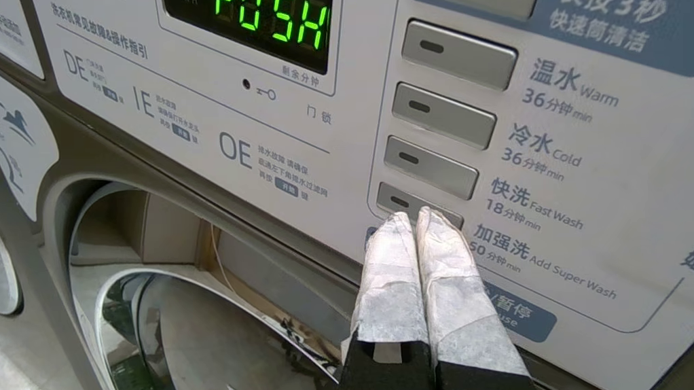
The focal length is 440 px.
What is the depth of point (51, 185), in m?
0.311
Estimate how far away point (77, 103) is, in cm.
22.1
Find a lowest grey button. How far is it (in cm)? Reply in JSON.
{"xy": [434, 168], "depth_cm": 12.6}
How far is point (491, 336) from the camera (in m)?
0.084
